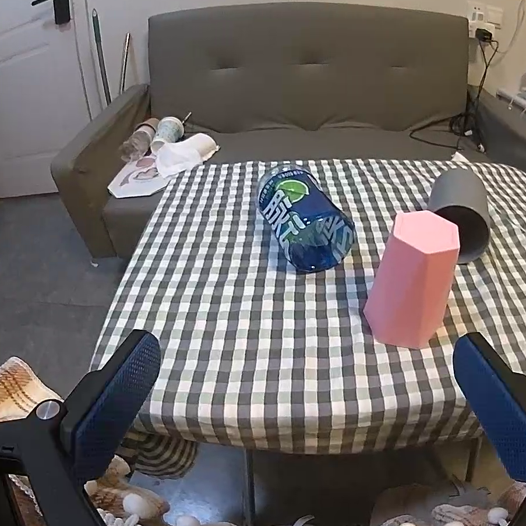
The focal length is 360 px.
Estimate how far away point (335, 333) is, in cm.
28.4
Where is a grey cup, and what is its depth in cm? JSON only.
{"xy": [456, 197], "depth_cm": 32.8}
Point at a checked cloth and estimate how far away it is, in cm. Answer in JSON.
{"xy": [272, 355], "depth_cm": 26.6}
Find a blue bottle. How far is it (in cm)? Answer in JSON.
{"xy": [314, 231], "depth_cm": 31.2}
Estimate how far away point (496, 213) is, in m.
0.419
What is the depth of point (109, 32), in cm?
107.9
